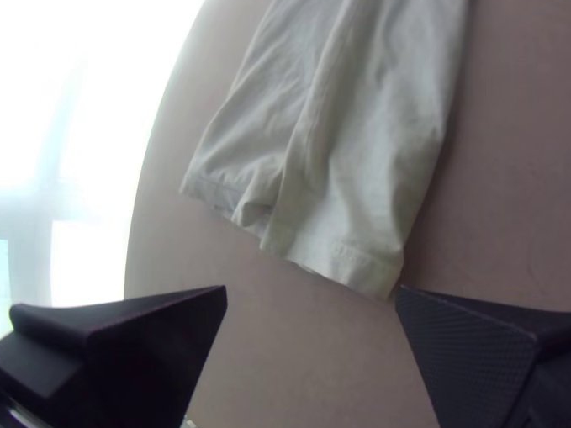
The point at <509, 356> and the point at <272, 55>: which is further from the camera? Answer: the point at <272, 55>
At what distance from the camera does the point at <505, 288> appear? Measure in cm. A rough figure will do. Answer: 12 cm
Let me know the depth of the point at <186, 50>. Measure in cm. A rough figure will do. Answer: 39 cm
I need to know which of the point at <177, 346> and the point at <330, 154> is farther from the camera. Answer: the point at <330, 154>
Checking: how far is the point at <509, 356> from the point at <330, 154>? Measure in cm. A rough figure will do. Answer: 18 cm
